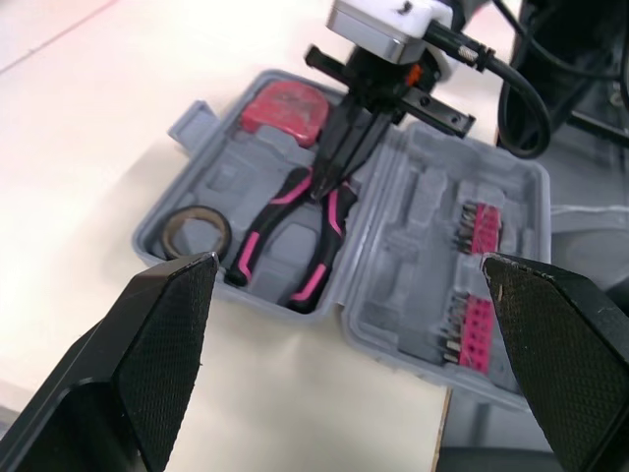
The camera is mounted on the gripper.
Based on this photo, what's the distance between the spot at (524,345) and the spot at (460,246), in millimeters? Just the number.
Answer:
193
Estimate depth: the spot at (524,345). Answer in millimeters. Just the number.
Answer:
83
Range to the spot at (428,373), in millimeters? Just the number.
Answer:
203
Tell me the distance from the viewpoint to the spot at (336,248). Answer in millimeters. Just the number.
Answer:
242
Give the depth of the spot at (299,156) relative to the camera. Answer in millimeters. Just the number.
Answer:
289
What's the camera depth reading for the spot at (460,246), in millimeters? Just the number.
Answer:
267
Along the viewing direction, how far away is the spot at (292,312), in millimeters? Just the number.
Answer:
214
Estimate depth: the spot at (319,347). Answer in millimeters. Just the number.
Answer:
221
